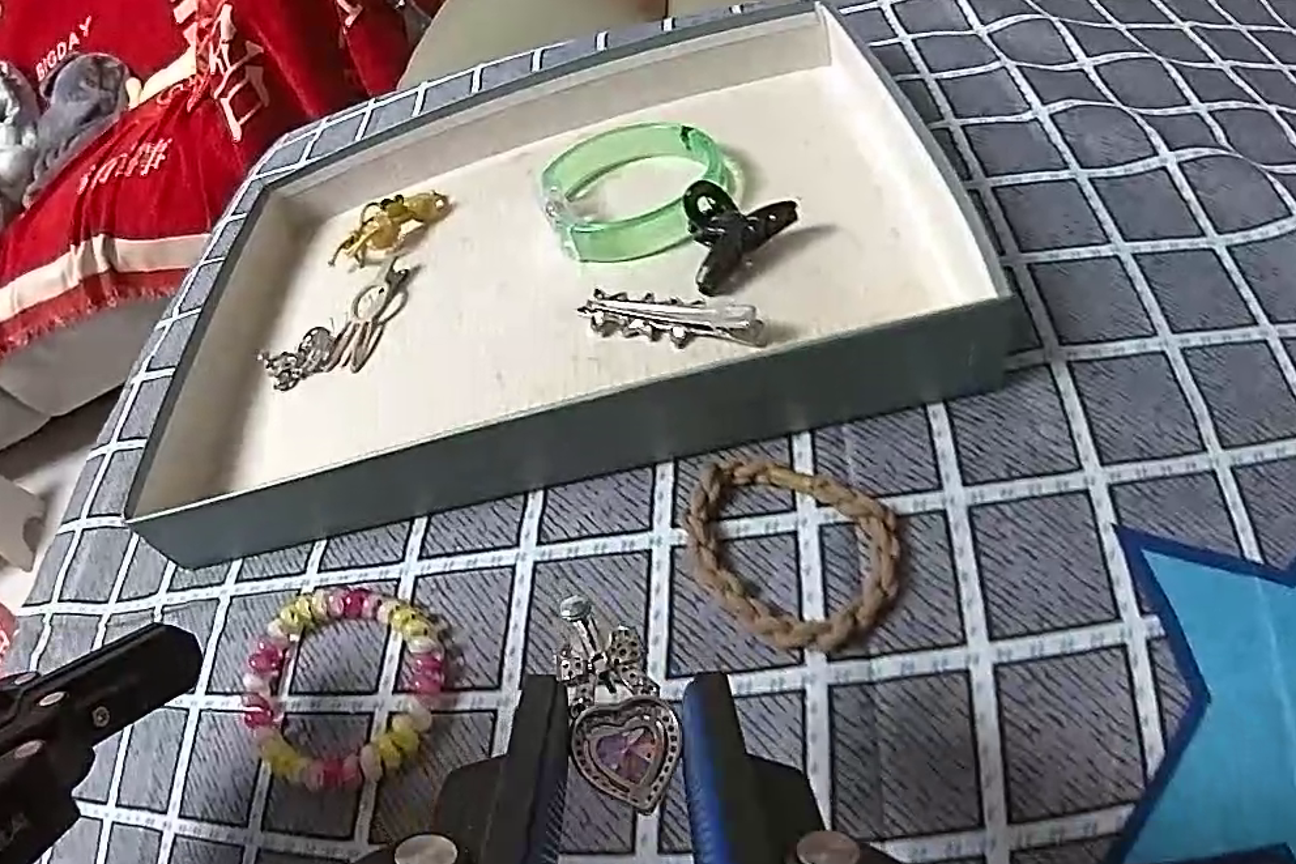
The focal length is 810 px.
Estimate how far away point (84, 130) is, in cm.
111.0
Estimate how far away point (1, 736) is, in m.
0.14
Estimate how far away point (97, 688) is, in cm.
16.7
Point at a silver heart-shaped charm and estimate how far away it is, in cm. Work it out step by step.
Location: (622, 743)
Opposite edges: (626, 699), (626, 803)
Size in pixels = 803 - 699 = 104 px
Real size: about 2.5 cm
Depth = focal length * real size / size in pixels = 810 * 2.5 / 104 = 19.5 cm
